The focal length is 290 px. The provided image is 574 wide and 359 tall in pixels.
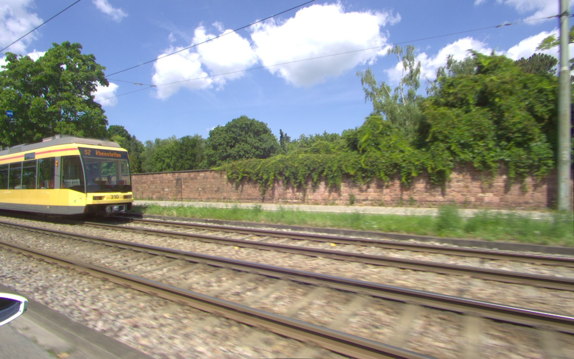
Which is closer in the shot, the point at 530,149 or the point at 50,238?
the point at 50,238

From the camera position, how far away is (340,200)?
48.7 feet

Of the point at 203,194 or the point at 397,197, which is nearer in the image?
the point at 397,197

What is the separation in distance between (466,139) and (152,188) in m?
21.2

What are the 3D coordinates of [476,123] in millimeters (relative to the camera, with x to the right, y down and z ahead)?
(7579, -2354, 11740)

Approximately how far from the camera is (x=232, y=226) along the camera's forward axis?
34.4 ft

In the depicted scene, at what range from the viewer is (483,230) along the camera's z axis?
7.22 m

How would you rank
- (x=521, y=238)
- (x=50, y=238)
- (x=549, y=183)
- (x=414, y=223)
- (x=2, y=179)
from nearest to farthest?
(x=521, y=238)
(x=414, y=223)
(x=50, y=238)
(x=549, y=183)
(x=2, y=179)

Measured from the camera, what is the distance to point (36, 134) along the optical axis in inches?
1147

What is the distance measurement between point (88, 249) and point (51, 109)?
28691 mm

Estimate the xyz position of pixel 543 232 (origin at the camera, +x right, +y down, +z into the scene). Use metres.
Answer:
(5.58, 1.00, 6.39)

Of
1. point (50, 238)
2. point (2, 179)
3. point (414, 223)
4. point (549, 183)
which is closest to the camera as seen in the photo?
point (414, 223)

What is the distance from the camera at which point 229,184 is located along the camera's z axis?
734 inches

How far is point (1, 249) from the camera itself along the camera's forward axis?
7355 mm

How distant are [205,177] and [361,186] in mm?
10716

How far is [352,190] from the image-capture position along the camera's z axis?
47.9ft

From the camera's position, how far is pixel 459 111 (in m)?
12.4

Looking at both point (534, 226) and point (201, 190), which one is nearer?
point (534, 226)

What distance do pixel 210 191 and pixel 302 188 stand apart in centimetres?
694

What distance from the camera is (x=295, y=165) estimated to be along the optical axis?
51.7ft

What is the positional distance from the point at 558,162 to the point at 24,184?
872 inches

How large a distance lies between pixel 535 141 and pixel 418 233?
7.36 metres

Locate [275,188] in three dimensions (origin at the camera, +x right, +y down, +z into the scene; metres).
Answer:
(-0.67, 0.22, 16.63)
